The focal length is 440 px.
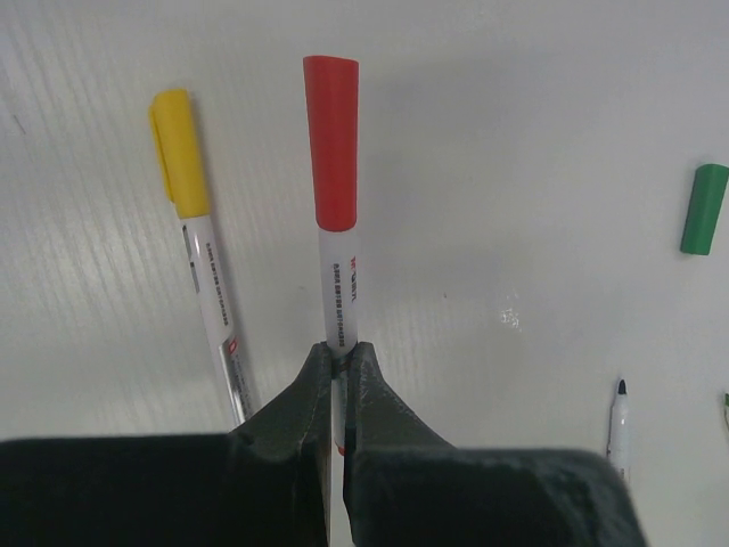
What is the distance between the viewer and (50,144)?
147mm

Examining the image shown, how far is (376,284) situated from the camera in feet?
0.596

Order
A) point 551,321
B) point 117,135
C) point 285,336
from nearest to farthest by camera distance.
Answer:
point 117,135
point 285,336
point 551,321

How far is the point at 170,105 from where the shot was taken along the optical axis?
144 mm

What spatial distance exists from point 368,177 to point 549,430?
15.0 centimetres

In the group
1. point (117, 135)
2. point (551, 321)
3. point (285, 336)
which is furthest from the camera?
point (551, 321)

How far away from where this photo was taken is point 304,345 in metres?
0.179

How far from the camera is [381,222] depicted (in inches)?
6.98

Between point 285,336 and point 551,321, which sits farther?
point 551,321

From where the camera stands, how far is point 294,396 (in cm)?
10.1

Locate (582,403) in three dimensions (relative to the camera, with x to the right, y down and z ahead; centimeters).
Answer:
(10.5, 6.2, 21.7)

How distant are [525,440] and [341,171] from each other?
0.170 meters

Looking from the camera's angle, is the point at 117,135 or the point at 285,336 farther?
the point at 285,336

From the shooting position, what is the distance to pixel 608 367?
21.7 centimetres

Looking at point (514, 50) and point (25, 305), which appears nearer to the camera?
point (25, 305)

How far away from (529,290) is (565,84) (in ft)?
0.290

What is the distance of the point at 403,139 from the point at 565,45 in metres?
0.080

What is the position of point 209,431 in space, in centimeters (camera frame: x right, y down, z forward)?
(-6.5, 6.2, 17.8)

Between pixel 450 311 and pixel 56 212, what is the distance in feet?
0.501

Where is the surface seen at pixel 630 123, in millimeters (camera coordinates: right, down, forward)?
(116, -68, 195)

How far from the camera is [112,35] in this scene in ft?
0.476

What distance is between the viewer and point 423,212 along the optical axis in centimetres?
18.1

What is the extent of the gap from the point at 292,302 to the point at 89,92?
10.0 cm
